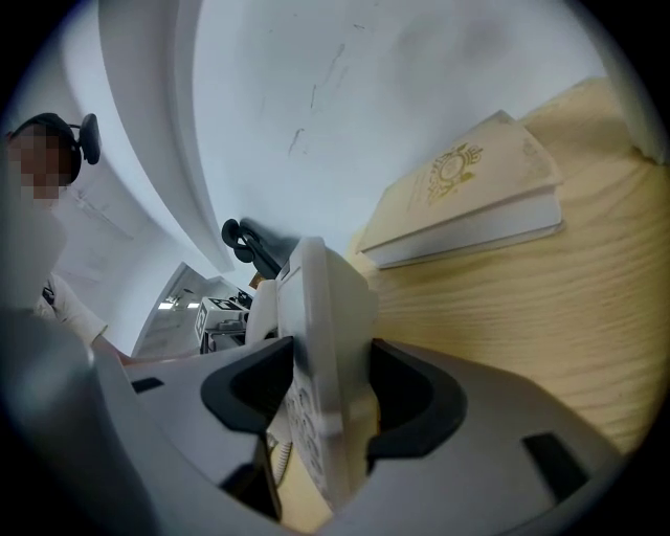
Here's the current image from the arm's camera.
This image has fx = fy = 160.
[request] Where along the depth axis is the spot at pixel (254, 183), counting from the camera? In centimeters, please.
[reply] About 44.4 centimeters
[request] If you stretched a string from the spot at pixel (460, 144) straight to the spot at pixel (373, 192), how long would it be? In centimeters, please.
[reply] About 20.2 centimeters
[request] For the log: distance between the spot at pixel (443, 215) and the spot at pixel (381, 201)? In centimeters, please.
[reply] About 15.7 centimeters
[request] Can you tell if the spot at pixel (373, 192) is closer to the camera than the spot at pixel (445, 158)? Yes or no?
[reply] No
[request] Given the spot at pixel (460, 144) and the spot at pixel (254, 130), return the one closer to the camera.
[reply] The spot at pixel (460, 144)
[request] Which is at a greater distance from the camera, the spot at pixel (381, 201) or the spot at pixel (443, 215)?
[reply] The spot at pixel (381, 201)
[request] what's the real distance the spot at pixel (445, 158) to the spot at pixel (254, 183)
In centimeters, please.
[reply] About 50.4 centimeters
